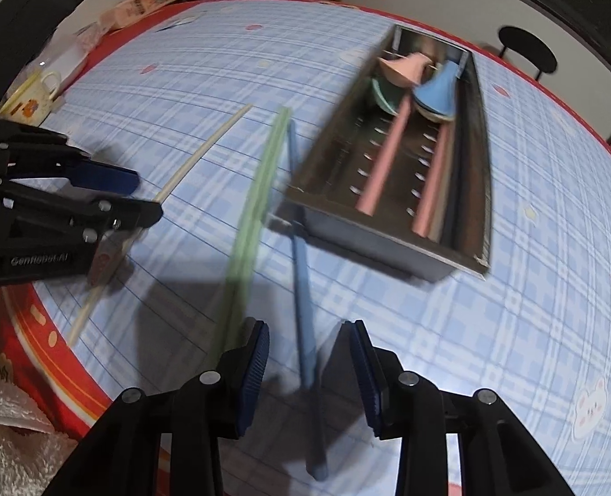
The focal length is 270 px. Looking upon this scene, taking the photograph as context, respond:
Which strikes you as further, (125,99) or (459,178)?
(125,99)

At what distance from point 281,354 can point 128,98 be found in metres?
0.314

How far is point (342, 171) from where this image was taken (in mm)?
168

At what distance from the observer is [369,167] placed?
0.169 metres

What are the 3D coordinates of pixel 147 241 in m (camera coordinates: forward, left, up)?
(0.150, 0.100, 0.005)

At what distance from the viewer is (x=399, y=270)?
0.460 feet

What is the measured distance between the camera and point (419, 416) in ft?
0.181

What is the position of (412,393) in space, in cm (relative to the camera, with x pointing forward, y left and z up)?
(6.4, -3.1, -4.1)

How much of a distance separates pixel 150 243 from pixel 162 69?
0.257m

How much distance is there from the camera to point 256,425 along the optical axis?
0.355ft

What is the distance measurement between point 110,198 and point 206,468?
0.130m

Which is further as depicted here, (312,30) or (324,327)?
(312,30)

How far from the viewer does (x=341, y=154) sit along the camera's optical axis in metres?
0.169

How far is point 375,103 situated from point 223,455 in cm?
26.6

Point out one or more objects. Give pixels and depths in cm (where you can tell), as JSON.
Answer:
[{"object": "steel tray", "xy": [376, 239]}, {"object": "mug", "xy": [32, 94]}, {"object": "blue chopstick", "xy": [298, 252], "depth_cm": 14.5}, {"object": "black chair", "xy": [527, 54]}]

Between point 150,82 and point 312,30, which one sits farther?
point 312,30

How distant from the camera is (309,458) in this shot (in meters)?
0.101

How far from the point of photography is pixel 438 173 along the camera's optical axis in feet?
0.530
